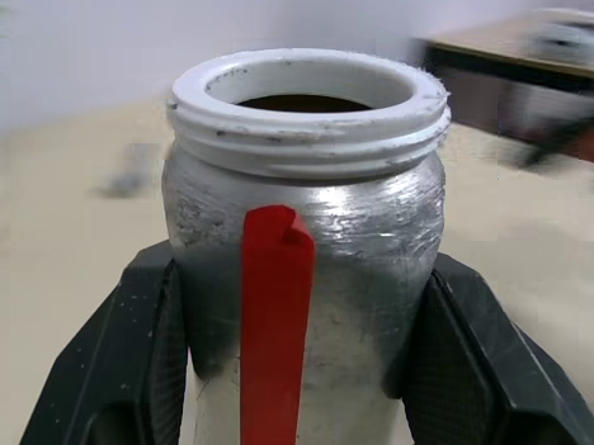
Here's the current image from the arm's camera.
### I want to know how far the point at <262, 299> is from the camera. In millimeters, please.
66 mm

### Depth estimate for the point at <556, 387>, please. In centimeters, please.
6.3 cm

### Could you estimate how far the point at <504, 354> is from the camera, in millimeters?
66 mm

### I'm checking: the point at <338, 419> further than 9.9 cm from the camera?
no

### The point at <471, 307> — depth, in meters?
0.073 m

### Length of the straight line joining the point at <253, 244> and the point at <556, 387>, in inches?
1.6 in

